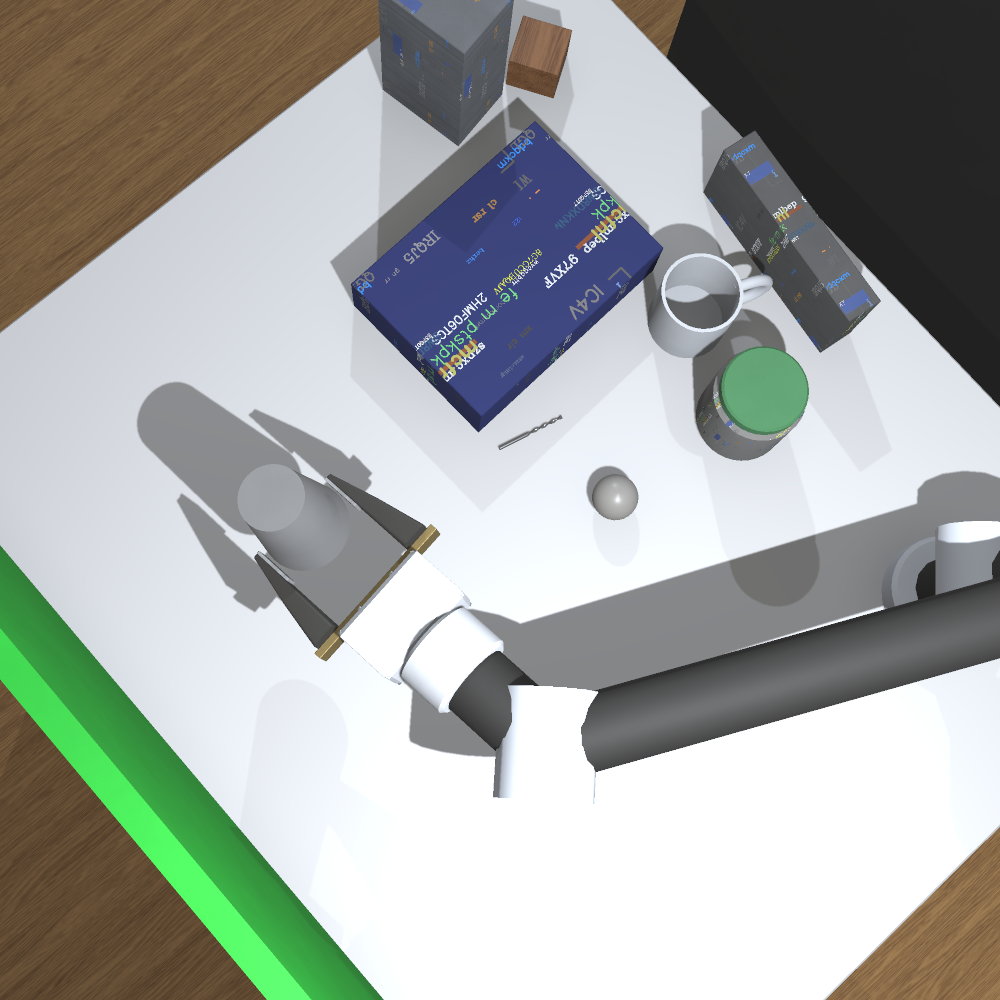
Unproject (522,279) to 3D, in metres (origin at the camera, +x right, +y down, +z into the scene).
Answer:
(0.019, -0.189, 1.239)

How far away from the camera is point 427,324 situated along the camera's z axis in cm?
122.7

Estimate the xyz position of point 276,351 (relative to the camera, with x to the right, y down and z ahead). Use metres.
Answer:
(-0.197, -0.131, 1.276)

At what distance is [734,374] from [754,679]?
0.963ft

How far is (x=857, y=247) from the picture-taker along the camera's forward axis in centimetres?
206.4

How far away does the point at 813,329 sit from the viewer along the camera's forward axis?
4.220 feet

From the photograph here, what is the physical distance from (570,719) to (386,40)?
1.991ft

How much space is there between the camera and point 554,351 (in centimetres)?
124.1

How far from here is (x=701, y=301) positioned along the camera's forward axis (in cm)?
130.2

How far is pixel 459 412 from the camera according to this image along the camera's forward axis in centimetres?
127.1

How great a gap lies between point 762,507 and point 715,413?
0.114m

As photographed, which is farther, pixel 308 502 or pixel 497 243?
pixel 497 243

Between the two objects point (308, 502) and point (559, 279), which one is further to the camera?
point (559, 279)

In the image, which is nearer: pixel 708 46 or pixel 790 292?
pixel 790 292

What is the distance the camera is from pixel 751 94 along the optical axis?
6.578 feet

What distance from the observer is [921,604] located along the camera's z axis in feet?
3.354

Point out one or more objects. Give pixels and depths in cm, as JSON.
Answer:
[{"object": "jar", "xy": [752, 403], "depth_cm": 118.4}, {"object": "ball", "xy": [615, 497], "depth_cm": 122.8}]

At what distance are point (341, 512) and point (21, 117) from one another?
1365mm
